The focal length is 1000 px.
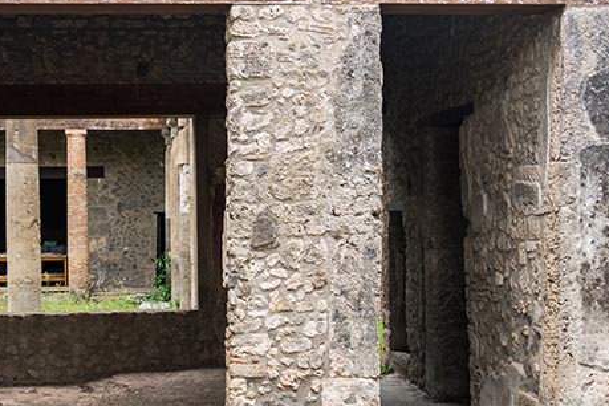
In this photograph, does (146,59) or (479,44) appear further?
(146,59)

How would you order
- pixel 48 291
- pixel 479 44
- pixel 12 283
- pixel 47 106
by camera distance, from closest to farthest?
pixel 479 44
pixel 47 106
pixel 12 283
pixel 48 291

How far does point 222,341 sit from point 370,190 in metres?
4.52

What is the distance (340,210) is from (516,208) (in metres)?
1.41

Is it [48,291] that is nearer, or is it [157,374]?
[157,374]

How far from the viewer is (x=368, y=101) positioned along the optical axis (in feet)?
19.1

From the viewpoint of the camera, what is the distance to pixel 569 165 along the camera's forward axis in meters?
6.12

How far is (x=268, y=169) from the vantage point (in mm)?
5772

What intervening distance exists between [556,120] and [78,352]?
5.54m

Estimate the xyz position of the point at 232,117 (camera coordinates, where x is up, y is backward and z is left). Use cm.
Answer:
(49, -572, 41)

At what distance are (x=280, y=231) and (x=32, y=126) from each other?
361 inches

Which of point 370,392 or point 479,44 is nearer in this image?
point 370,392

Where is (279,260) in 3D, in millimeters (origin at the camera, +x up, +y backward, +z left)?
(-332, -5787, 150)

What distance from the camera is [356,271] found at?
19.2 feet

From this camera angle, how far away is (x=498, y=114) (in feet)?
22.7

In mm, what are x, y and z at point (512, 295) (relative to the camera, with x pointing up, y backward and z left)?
(-595, -6703, -1333)

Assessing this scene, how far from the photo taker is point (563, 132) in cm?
610

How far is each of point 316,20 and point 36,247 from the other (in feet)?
33.2

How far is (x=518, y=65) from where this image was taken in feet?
21.7

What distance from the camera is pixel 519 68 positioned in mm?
6588

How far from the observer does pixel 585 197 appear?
612 centimetres

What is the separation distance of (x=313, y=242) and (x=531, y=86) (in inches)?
69.3

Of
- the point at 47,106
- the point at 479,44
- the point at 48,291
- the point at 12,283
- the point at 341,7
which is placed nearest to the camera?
the point at 341,7
